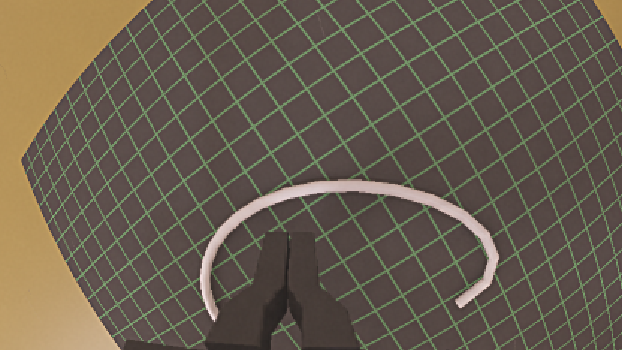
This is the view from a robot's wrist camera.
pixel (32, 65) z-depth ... 16.7 cm.
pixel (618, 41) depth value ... 11.7 cm.
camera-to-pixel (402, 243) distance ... 13.8 cm.
